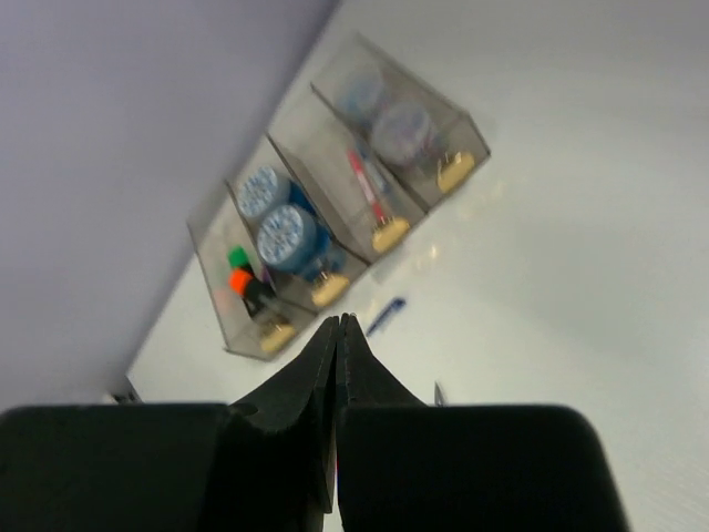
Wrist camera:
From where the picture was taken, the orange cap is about 511mm away.
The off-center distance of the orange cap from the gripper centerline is 130mm left.
